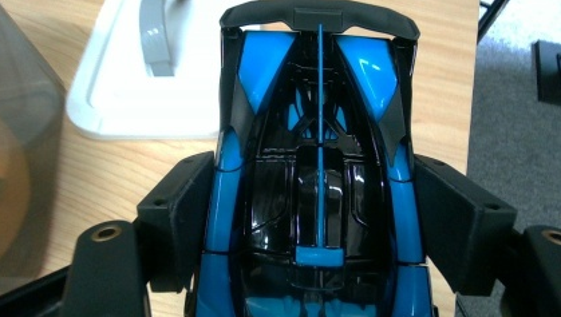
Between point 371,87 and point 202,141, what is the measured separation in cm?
18.6

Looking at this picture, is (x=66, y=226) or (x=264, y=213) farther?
(x=66, y=226)

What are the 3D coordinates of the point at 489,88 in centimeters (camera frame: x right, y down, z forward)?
(75.5, -25.2, 104.6)

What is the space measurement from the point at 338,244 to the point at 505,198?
102.4 centimetres

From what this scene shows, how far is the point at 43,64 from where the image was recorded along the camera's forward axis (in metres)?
0.257

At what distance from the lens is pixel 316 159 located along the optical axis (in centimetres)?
8.6

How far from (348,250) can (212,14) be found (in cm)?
31.8

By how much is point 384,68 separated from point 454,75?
241 millimetres

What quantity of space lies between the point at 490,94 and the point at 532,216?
0.442 metres

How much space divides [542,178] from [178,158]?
1.104 meters

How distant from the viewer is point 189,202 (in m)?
0.072

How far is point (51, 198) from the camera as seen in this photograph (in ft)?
0.741

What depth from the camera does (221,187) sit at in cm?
8.3

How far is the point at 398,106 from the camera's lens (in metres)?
0.087

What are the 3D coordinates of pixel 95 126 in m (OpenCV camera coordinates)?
(-0.157, -0.027, 0.245)

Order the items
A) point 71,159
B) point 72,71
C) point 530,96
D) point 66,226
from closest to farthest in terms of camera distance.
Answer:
point 66,226 → point 71,159 → point 72,71 → point 530,96

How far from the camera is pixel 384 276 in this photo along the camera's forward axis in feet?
0.264

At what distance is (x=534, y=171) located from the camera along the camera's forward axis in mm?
900

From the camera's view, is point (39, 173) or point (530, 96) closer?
point (39, 173)

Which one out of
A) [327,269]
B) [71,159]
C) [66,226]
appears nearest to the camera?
[327,269]

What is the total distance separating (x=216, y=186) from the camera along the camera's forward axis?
84 millimetres

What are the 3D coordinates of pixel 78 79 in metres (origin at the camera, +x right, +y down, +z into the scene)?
(-0.187, -0.073, 0.266)

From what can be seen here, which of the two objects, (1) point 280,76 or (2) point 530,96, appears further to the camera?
(2) point 530,96
